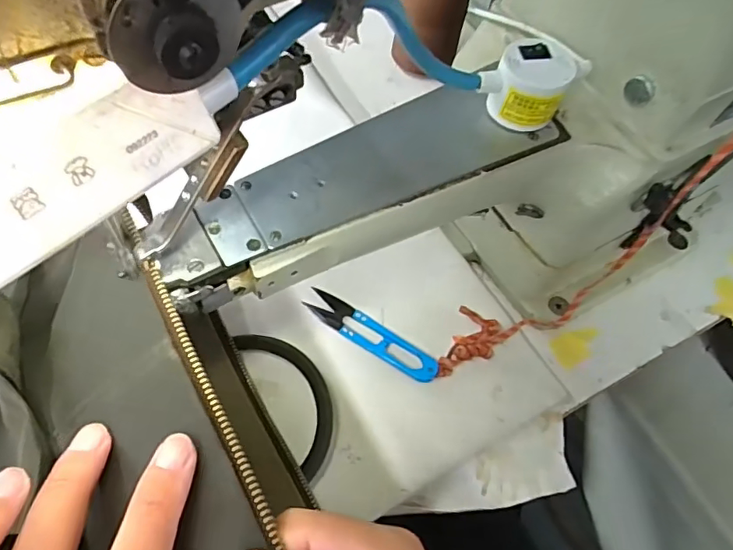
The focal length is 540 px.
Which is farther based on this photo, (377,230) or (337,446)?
(337,446)

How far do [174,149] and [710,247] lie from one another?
45.0 cm

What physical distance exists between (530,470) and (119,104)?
0.348m

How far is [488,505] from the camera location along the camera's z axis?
1.175ft

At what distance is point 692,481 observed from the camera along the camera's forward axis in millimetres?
572

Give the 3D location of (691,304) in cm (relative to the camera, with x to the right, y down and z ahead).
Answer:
(24.3, 2.3, 42.8)

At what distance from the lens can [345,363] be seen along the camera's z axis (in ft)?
1.186

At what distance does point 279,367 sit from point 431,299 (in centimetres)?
11.8

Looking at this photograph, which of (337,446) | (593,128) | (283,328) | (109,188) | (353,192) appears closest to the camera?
(109,188)

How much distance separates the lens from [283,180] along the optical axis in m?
0.264

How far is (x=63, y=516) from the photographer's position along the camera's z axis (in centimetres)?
17.2

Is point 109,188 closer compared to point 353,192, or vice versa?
point 109,188

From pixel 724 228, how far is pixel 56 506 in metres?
0.494

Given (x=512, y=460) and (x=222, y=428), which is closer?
(x=222, y=428)

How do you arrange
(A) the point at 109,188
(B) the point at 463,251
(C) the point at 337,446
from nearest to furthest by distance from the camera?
(A) the point at 109,188 < (C) the point at 337,446 < (B) the point at 463,251

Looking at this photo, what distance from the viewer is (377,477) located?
0.331m

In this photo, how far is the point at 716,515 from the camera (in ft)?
1.848

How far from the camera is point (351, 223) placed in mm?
262

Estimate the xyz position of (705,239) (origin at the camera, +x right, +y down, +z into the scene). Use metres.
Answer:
(0.269, -0.028, 0.454)

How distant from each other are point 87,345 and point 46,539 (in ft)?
0.263

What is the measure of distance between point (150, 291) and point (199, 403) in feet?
0.178

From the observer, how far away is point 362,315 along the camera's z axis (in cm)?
37.8

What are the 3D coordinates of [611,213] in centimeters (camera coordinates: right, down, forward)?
(14.1, -3.5, 32.6)
